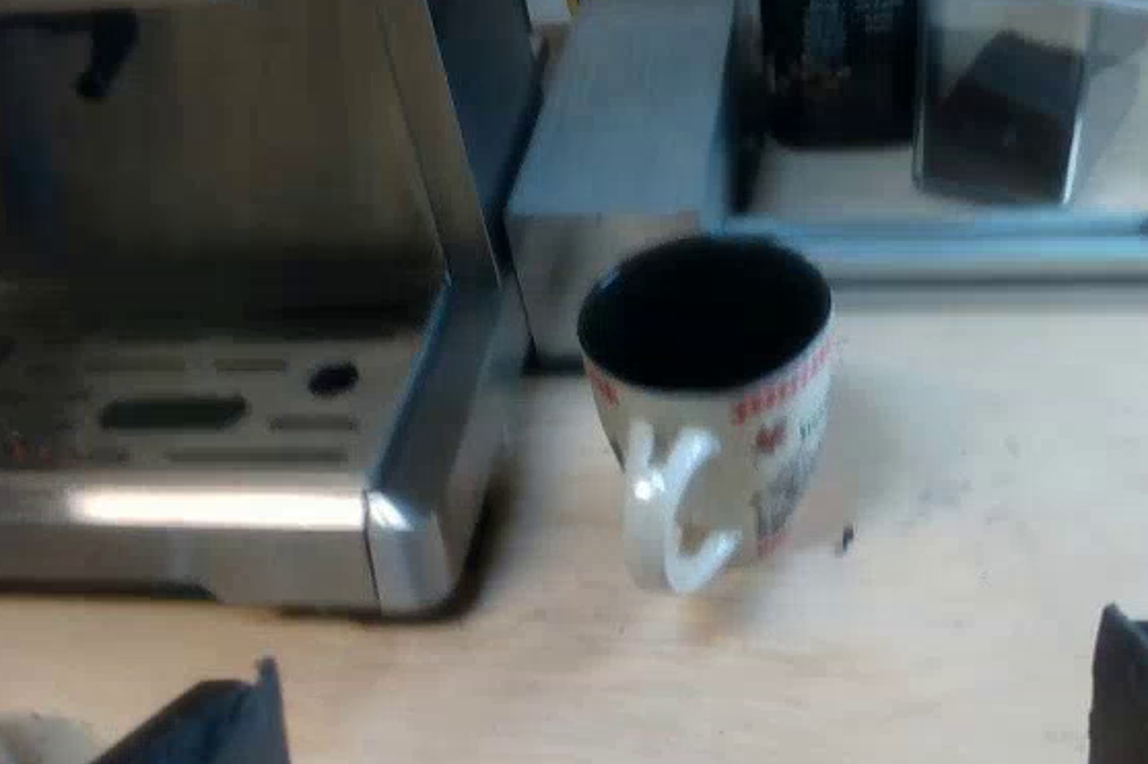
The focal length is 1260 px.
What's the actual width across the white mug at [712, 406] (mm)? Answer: around 73 mm
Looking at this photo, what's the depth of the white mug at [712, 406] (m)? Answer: around 0.375 m
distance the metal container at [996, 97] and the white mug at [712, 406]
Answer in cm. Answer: around 28.6 cm
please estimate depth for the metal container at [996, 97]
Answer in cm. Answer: around 57.4 cm
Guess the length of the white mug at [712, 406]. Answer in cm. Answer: around 11.4 cm
